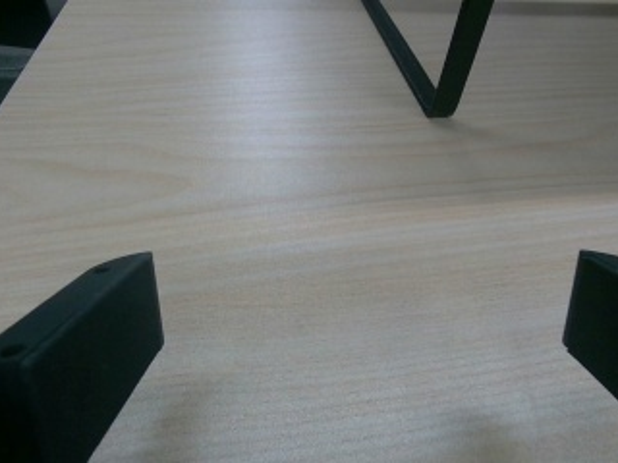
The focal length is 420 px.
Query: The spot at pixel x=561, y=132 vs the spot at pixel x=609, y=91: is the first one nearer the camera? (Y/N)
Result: Y
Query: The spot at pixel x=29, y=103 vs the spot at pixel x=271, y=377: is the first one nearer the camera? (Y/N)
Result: N
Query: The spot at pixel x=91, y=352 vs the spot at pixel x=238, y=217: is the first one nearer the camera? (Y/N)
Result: Y
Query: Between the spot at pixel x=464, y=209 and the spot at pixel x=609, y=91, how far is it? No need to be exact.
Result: 20 cm
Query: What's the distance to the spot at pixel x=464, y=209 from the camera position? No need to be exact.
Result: 21 cm
